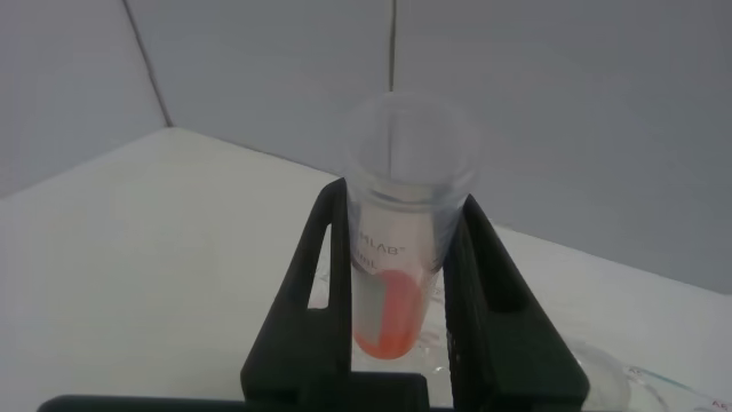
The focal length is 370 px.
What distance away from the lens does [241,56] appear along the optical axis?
44.9 centimetres

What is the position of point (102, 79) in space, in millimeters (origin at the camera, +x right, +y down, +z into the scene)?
(-345, -172, 486)

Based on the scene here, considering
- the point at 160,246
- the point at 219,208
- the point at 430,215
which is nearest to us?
the point at 430,215

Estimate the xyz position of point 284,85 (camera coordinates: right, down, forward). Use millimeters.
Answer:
(-94, -149, 442)

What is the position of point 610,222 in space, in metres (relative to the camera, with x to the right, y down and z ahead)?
(0.232, 0.012, 0.346)

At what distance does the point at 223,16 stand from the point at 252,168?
185mm

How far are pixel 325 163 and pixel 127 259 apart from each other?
0.244 meters

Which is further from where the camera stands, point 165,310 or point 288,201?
point 288,201

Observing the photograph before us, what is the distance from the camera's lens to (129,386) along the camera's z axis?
0.884 feet

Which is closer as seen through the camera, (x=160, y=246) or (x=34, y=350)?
(x=34, y=350)

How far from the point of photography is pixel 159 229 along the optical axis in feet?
1.329

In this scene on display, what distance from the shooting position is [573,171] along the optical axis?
0.336 metres

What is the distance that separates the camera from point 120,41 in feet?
1.602

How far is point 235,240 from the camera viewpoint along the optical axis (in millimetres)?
391

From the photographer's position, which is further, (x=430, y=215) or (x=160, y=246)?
(x=160, y=246)

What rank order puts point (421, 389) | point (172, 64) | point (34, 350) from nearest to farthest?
point (421, 389), point (34, 350), point (172, 64)

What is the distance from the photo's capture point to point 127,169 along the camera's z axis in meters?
0.499

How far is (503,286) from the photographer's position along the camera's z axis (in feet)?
0.264

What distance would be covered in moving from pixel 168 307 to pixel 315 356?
31.2 centimetres

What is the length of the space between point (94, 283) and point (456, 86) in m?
0.386

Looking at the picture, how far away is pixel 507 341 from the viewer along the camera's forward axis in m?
0.068

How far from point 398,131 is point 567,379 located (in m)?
0.070

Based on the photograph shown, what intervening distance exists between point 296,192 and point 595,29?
1.095 ft
